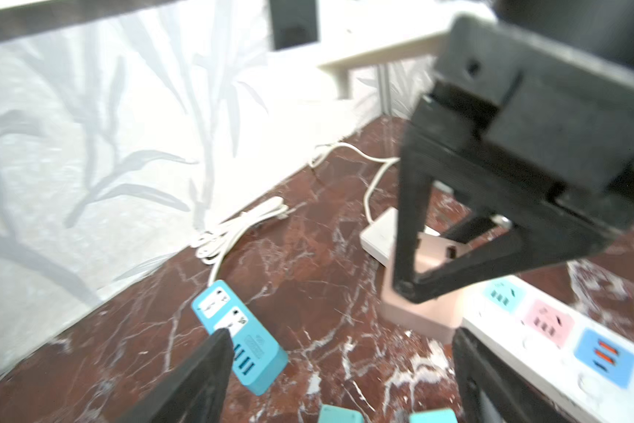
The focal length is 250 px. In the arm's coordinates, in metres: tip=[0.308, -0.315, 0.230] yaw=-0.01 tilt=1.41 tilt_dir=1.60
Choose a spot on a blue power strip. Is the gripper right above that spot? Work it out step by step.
Blue power strip: pixel (220, 310)
Where the gripper would land: below the picture
Gap right in the picture ≈ -0.203 m
Gap up in the picture ≈ 0.145 m
Picture right, in the arm's axes = (cos(yaw), sin(yaw)) = (cos(-0.01), sin(-0.01)) = (1.000, -0.010)
Picture up, in the arm's axes = (-sin(yaw), cos(yaw)) = (0.010, 1.000)
Move = gap right × picture right + gap up × picture up = -0.203 × (1.000, -0.010) + 0.145 × (0.010, 1.000) = (-0.202, 0.147) m
Goal = tip + move = (0.308, -0.315) + (-0.202, 0.147) = (0.106, -0.168) m
Distance to move = √((-0.202)² + 0.147²) = 0.250 m
Lined up (within 0.02 m)? 0.250 ≥ 0.02, so no
